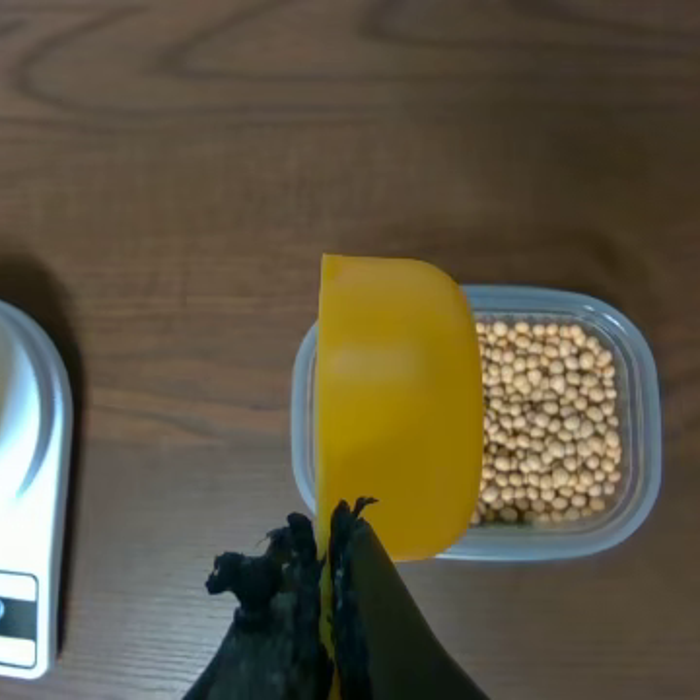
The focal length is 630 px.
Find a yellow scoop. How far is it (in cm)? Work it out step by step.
Pixel: (399, 387)
Opposite edges: (317, 407), (481, 407)
Apparent size = 481 - 317 = 164 px
Actual size ≈ 3.0 cm
Distance = focal length × actual size / apparent size = 630 × 3.0 / 164 = 11.5 cm
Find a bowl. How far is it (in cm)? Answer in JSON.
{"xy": [490, 543], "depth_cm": 27.9}
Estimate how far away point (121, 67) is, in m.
0.42
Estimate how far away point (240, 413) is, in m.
0.38
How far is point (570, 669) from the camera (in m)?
0.33
